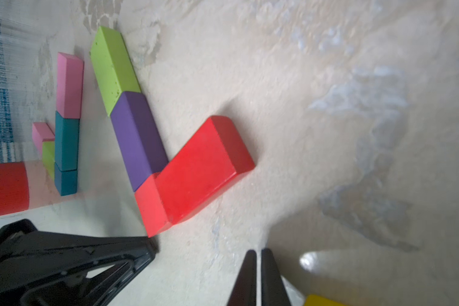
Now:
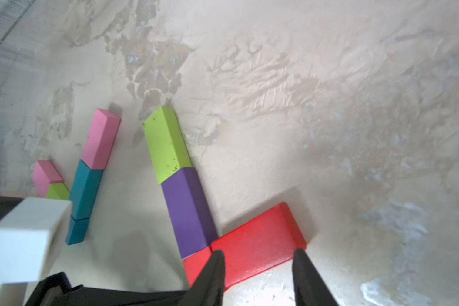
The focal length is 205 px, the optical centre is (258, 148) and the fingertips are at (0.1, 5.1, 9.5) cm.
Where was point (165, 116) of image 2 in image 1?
[105, 36]
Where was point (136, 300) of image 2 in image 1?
[89, 243]
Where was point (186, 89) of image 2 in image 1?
[127, 2]
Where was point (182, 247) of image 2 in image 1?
[133, 185]
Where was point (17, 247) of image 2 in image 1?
out of view
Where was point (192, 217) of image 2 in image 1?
[137, 147]
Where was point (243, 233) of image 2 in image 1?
[183, 156]
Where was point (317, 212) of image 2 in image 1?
[263, 114]
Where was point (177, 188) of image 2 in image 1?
[122, 116]
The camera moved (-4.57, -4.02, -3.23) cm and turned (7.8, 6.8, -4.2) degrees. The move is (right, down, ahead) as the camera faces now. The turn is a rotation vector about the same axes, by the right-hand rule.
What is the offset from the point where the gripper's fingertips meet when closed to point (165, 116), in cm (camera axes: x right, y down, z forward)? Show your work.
Same point in image 1: (105, 36)
Lens distortion: small
With the camera's turn undone = (105, 36) rotated by (-7.8, -6.8, 4.2) degrees = (84, 49)
Parallax in x = 84 − 165 = -81 px
Pixels from centre = 84 − 258 = -174 px
Depth = (focal length × move right − pixels from centre × move ahead) ÷ parallax = (205 × (-4.57) − (-174) × (-3.23)) ÷ (-81) = (-936.85 − 562.02) ÷ (-81) = -1498.87 ÷ (-81) = 18.5 cm
Right of the camera ≈ -8.4 cm
Down from the camera ≈ -2.7 cm
From the fingertips = (right, down, depth) − fingertips = (-8.4, -2.7, 18.5) − (0.1, 5.1, 9.5) = (-8.5, -7.8, 9.0) cm
Would the fingertips close on that exact spot? no
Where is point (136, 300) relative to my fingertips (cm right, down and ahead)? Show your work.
Same point in image 1: (89, 243)
Lens distortion: small
With the camera's turn undone = (89, 243) rotated by (-7.8, -6.8, 4.2) degrees = (17, 278)
Parallax in x = 17 − 136 = -119 px
Pixels from centre = 17 − 258 = -241 px
Depth = (focal length × move right − pixels from centre × move ahead) ÷ parallax = (205 × (-4.57) − (-241) × (-3.23)) ÷ (-119) = (-936.85 − 778.43) ÷ (-119) = -1715.28 ÷ (-119) = 14.4 cm
Right of the camera ≈ -8.6 cm
Down from the camera ≈ 10.0 cm
From the fingertips = (right, down, depth) − fingertips = (-8.6, 10.0, 14.4) − (0.1, 5.1, 9.5) = (-8.7, 4.9, 4.9) cm
Would the fingertips close on that exact spot? no
